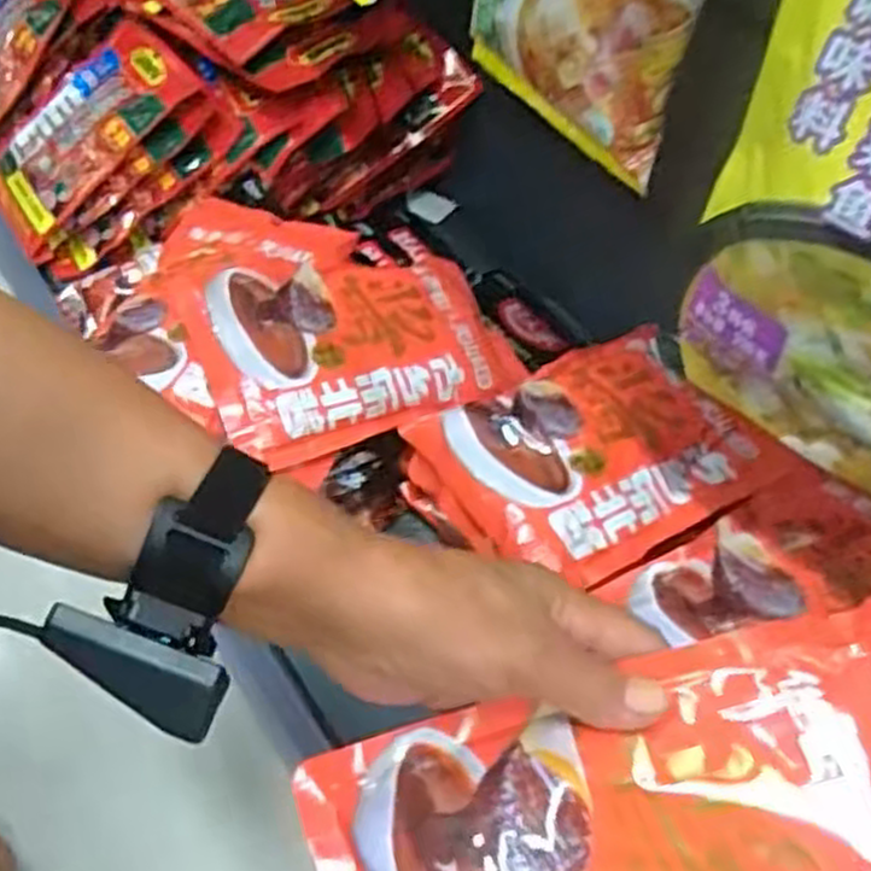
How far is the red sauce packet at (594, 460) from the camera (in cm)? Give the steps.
Opposite edges: (446, 539), (730, 408)
Actual size ≈ 20.6 cm
Size in the image = √((730 − 446)² + (539 − 408)²) = 313 px
Focal length ≈ 910 px
Distance = focal length × actual size ÷ size in the image = 910 × 20.6 ÷ 313 = 59.9 cm
